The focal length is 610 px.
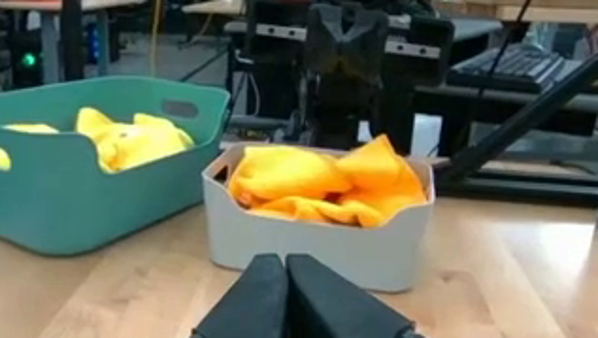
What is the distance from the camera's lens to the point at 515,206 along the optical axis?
2.438ft

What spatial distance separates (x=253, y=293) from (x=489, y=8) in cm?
230.6

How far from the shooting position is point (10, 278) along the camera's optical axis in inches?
18.89

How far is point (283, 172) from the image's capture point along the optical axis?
0.544 m

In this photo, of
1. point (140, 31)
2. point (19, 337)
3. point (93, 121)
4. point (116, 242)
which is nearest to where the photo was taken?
point (19, 337)

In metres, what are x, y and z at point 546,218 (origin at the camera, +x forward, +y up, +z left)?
(0.709, -0.055, -0.271)

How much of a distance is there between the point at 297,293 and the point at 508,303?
46.5 centimetres

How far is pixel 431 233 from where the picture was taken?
0.648 m

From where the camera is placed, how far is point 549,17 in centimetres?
221.5

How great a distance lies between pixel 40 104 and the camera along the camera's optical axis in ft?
2.156

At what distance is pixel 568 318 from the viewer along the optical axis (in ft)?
1.644

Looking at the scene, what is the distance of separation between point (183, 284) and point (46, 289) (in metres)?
0.111

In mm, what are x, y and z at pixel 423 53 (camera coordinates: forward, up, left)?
(583, 105, -112)

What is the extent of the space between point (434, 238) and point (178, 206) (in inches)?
10.45

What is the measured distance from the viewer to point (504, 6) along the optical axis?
2.221 metres

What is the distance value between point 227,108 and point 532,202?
0.378m

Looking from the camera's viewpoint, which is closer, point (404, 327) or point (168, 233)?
point (404, 327)

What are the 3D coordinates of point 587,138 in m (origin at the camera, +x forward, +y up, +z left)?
(1.059, 0.048, -0.468)

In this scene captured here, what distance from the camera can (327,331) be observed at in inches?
3.12

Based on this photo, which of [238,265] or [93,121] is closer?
[238,265]

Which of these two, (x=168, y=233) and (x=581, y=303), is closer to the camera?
(x=581, y=303)

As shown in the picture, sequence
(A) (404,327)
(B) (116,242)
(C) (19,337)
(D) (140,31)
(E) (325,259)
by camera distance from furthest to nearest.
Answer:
(D) (140,31) > (B) (116,242) > (E) (325,259) > (C) (19,337) > (A) (404,327)

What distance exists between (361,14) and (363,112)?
7.22 inches
